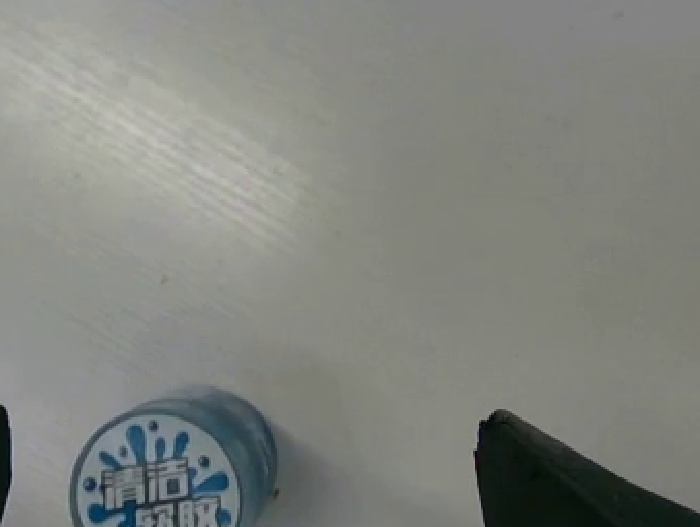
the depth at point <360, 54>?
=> Estimated at 34.1 centimeters.
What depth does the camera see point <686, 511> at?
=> 9.5 centimeters from the camera.
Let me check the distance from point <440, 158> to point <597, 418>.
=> Straight line: 12.2 centimeters.
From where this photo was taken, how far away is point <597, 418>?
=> Roughly 32.9 centimeters from the viewpoint.
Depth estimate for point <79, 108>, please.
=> It's roughly 34.7 centimeters from the lens.
